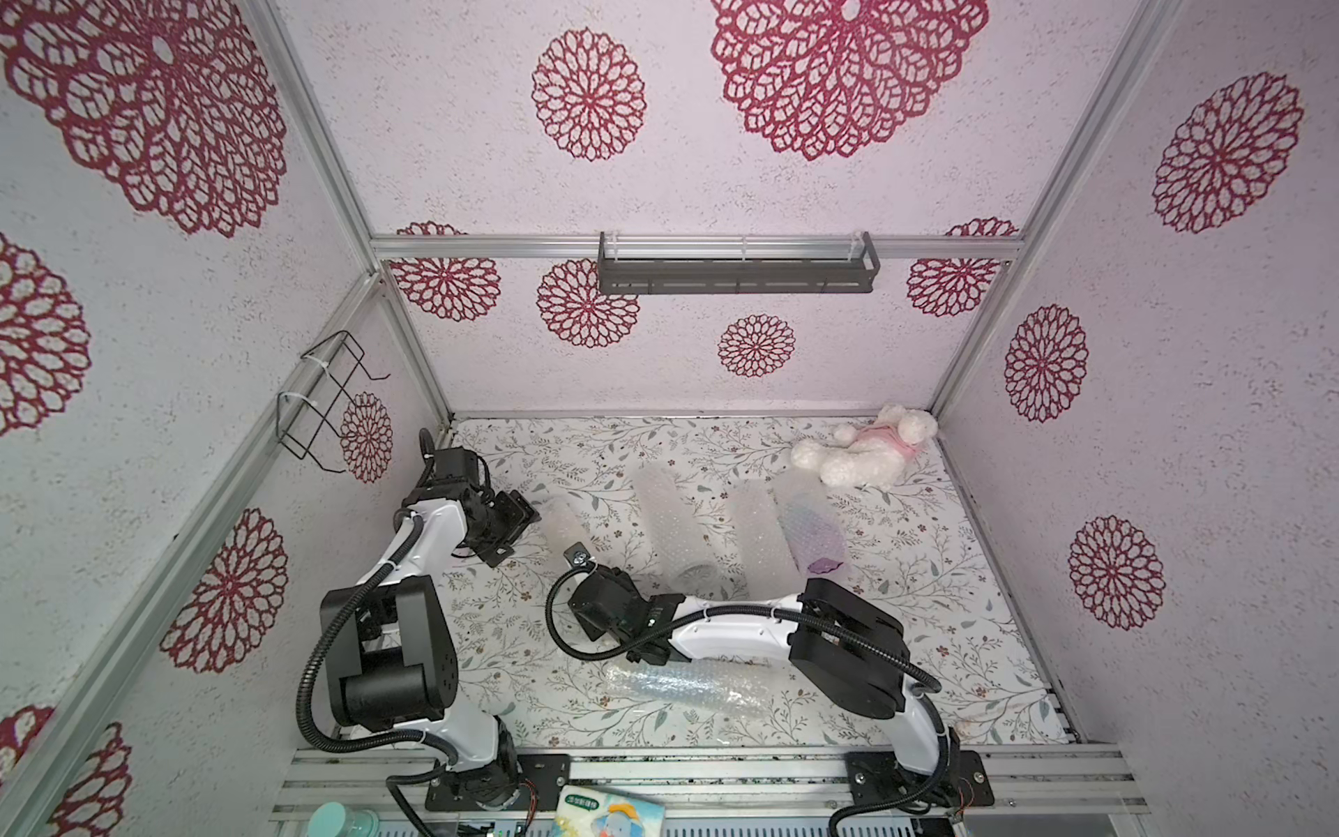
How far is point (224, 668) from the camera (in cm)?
65.9
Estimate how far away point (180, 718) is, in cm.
60.3
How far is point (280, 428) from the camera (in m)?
0.706
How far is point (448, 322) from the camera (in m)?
1.083
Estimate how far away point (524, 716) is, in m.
0.818
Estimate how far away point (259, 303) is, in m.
0.710
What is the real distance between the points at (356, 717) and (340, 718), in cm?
1.4
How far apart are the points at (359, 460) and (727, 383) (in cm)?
78.0
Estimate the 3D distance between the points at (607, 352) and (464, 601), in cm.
58.9
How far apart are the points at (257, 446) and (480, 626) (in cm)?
43.9
